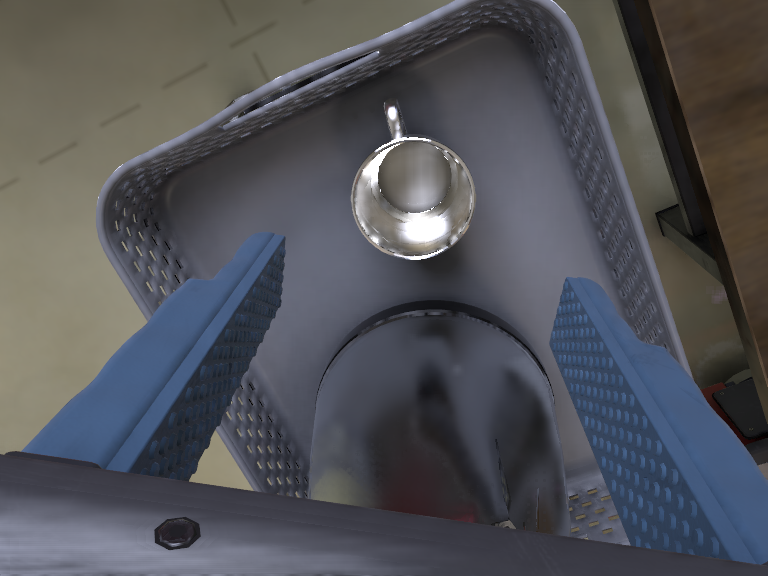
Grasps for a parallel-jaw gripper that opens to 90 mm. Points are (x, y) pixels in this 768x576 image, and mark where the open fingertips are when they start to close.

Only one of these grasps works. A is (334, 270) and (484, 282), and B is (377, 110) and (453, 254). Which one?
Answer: B

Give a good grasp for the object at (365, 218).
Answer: [[335, 182], [493, 190]]

